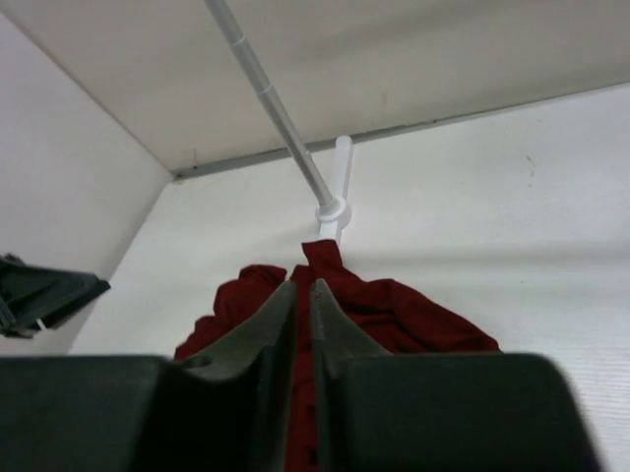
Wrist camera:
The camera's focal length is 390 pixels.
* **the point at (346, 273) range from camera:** 542 millimeters
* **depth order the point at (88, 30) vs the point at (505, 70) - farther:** the point at (88, 30)
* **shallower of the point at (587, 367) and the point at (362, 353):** the point at (362, 353)
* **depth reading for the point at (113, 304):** 798 millimeters
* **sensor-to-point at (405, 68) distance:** 660 millimeters
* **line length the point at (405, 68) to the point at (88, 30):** 614 millimeters
